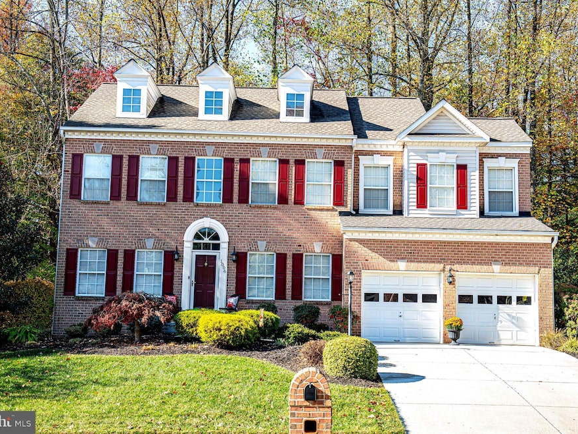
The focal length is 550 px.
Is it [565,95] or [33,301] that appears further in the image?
[565,95]

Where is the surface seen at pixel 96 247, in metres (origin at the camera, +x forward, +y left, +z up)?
(19.57, 6.80, -1.10)

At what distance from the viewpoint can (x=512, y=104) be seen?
2808 cm

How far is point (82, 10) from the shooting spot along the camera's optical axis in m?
29.0

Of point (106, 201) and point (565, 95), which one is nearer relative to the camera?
point (106, 201)

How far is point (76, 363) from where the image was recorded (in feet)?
43.1

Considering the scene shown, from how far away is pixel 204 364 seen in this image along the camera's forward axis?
42.4 feet

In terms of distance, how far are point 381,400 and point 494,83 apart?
2335cm

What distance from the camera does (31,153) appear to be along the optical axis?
26184 mm

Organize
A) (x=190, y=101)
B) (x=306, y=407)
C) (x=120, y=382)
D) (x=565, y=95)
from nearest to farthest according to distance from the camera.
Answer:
(x=306, y=407), (x=120, y=382), (x=190, y=101), (x=565, y=95)

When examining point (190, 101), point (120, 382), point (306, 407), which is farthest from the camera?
point (190, 101)

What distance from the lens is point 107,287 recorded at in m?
19.4

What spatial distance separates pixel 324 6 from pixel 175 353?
949 inches

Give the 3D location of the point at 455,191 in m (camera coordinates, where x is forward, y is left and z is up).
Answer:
(19.78, -6.05, 0.91)

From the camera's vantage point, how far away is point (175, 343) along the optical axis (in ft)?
51.0

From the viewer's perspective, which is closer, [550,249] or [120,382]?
[120,382]

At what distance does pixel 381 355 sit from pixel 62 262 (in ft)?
38.0

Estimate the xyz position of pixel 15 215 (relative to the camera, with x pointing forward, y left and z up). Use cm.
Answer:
(1725, 851, 4)

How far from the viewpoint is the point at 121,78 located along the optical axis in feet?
67.4

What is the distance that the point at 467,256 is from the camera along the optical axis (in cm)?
1818

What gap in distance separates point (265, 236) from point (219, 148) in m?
3.64

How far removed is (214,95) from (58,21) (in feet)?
34.1

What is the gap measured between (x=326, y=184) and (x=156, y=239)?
642 centimetres
